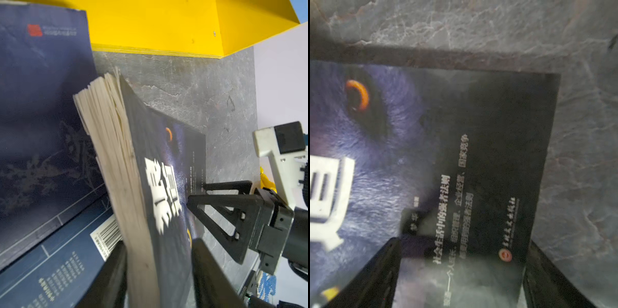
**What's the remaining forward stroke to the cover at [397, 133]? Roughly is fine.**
28 mm

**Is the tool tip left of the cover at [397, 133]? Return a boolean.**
false

